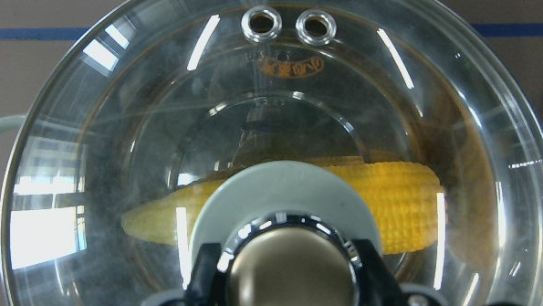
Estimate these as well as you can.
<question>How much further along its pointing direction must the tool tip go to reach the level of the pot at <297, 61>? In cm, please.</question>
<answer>The pot at <297, 61> is 9.2 cm ahead.</answer>
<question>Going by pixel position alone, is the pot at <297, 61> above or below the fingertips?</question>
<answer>In the shot, the pot at <297, 61> is above the fingertips.</answer>
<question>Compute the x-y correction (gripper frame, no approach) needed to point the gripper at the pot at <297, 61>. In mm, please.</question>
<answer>It's 13 mm right and 78 mm up.</answer>
